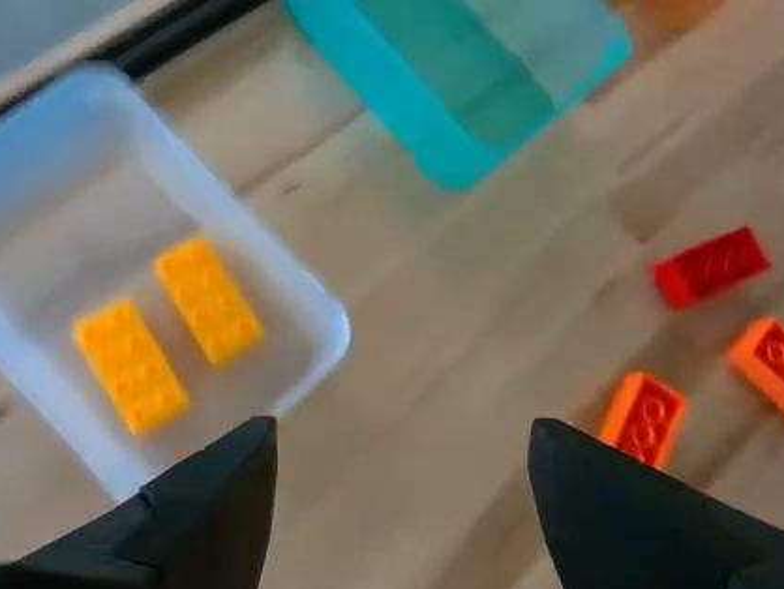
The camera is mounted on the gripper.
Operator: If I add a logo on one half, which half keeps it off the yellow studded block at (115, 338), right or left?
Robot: right
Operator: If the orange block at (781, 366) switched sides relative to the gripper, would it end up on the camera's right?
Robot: no
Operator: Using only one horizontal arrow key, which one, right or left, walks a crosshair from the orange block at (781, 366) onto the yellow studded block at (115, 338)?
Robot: left
